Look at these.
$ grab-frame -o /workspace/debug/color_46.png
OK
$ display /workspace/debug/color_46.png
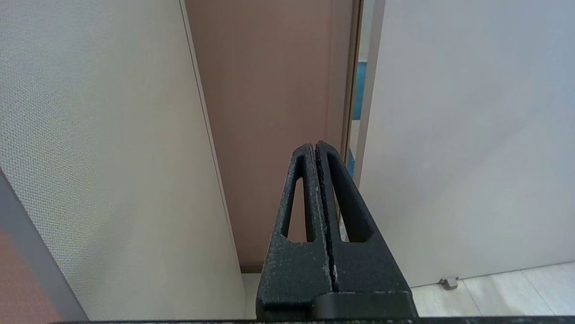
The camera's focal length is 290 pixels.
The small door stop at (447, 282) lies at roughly 82.9cm from the camera.
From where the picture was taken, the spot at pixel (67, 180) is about 19.9cm away.
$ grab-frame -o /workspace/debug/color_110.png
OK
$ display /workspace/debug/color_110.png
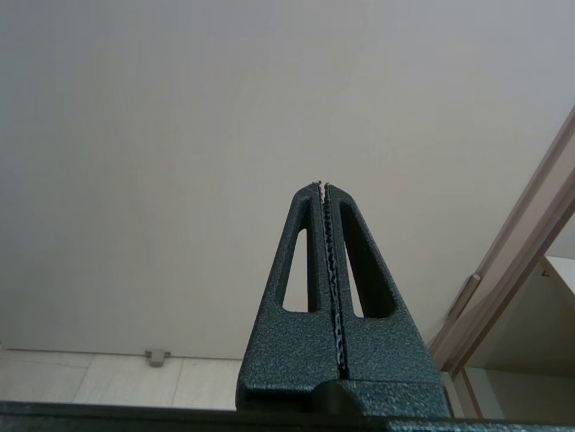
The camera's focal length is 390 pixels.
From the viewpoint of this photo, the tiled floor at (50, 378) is 75.2cm away.
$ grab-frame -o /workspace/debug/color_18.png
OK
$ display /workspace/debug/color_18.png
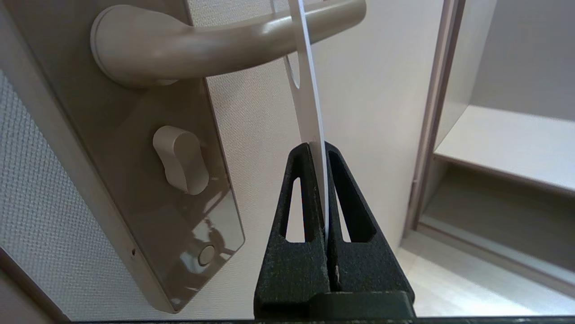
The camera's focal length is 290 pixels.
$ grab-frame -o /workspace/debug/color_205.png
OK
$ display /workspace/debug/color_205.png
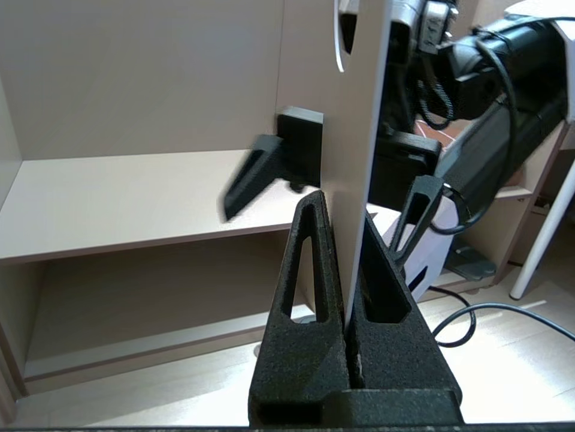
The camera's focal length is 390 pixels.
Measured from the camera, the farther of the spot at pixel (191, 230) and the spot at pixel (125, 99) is the spot at pixel (125, 99).
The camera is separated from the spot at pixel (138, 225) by 94.8cm.
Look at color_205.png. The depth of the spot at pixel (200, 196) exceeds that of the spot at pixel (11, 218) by 22.8cm.
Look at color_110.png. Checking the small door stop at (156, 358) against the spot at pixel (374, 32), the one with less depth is the spot at pixel (374, 32).
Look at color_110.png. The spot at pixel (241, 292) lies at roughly 69.7cm from the camera.
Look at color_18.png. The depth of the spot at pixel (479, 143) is 104.8cm.
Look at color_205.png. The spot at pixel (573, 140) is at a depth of 116.6cm.
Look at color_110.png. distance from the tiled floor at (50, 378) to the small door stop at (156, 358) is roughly 21.0cm
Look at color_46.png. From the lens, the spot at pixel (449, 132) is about 55.3cm away.
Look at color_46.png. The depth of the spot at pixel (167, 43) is 38.1cm.
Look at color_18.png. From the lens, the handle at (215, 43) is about 11.4cm away.
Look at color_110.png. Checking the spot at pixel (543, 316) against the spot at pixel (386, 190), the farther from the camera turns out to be the spot at pixel (543, 316).
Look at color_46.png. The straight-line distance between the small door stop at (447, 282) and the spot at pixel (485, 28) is 67.9cm.
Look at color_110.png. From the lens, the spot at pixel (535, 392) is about 80.6cm away.
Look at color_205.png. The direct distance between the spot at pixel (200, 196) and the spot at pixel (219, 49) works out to 43.5cm.
